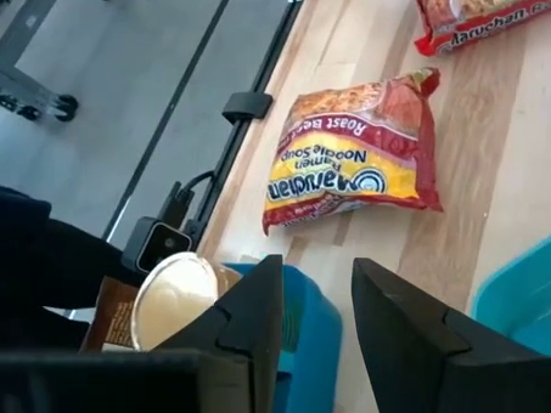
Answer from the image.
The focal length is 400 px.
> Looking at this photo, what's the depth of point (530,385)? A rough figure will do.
Roughly 40 mm
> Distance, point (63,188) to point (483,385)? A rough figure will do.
Roughly 2563 mm
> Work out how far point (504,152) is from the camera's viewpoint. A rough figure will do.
Roughly 254 mm
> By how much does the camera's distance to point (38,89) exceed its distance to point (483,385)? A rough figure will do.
Roughly 2527 mm
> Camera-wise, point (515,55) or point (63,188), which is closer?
Point (515,55)
